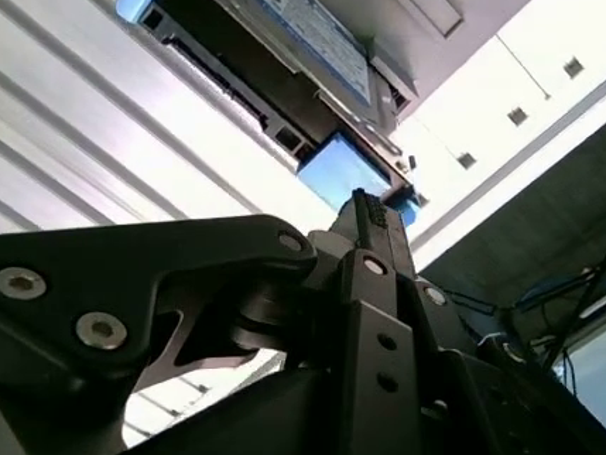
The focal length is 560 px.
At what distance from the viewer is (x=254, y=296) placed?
111 millimetres

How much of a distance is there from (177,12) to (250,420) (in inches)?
5.34

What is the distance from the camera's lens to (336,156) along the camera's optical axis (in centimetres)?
18.8

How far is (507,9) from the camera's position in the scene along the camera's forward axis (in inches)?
11.84

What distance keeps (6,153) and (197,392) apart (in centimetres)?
23.2

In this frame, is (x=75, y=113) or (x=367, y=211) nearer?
(x=367, y=211)

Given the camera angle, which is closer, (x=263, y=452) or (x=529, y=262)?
(x=263, y=452)

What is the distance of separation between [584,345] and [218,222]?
1373 mm

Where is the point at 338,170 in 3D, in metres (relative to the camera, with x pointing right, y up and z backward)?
(0.012, 0.019, -0.190)

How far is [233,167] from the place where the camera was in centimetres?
36.6

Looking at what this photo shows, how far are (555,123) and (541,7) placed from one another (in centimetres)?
6.9

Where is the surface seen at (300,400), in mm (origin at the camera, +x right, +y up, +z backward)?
(0, -26, -84)

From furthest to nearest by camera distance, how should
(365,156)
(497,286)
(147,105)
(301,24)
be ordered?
1. (497,286)
2. (147,105)
3. (301,24)
4. (365,156)

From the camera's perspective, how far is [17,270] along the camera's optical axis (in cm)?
8.0

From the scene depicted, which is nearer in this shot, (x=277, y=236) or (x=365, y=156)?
(x=277, y=236)

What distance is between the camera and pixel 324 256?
0.431 feet

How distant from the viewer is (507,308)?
1324 millimetres

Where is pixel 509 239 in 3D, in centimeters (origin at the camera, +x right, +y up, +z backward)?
(48.0, -2.8, -128.1)

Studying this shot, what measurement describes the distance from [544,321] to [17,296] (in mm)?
1443

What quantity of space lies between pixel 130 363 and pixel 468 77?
29.9 centimetres

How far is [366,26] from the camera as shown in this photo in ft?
1.015

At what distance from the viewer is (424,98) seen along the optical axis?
0.329 metres

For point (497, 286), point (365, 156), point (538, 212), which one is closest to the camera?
point (365, 156)
